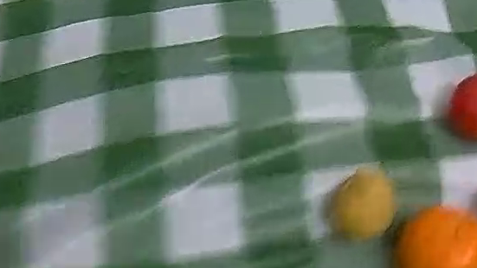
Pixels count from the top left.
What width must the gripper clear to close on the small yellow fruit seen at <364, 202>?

I'd estimate 2.6 centimetres.

